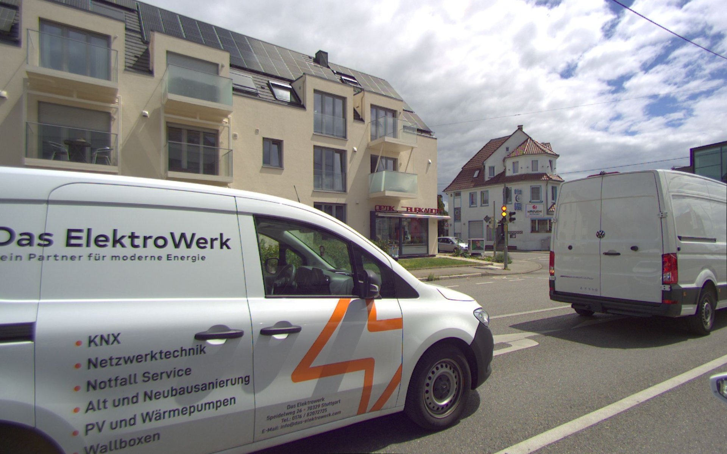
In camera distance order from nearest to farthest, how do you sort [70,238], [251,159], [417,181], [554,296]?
[70,238] → [554,296] → [251,159] → [417,181]

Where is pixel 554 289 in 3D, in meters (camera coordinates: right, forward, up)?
(3.43, 6.79, -1.05)

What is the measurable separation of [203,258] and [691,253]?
23.0 ft

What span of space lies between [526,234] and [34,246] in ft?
143

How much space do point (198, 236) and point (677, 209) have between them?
22.6 feet

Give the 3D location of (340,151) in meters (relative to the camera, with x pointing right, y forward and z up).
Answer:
(-1.38, 20.27, 4.12)

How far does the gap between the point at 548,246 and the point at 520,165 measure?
37.9 metres

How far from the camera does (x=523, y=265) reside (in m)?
20.0

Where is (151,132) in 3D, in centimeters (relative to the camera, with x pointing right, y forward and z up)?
(-837, 1454, 363)

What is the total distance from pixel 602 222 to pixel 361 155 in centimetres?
1547

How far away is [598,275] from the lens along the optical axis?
6.13 meters

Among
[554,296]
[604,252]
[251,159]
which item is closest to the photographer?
[604,252]

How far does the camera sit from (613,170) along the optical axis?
6.07 metres

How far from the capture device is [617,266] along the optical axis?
5934mm

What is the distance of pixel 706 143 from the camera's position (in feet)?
112

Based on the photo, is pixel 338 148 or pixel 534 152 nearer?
pixel 338 148

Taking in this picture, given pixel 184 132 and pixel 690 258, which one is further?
pixel 184 132

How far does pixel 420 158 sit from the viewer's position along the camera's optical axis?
76.3ft

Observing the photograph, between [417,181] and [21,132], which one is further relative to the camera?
[417,181]

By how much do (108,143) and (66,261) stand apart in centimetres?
1471

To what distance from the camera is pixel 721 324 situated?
643cm

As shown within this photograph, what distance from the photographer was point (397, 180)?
795 inches

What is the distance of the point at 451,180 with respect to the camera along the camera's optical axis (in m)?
49.1
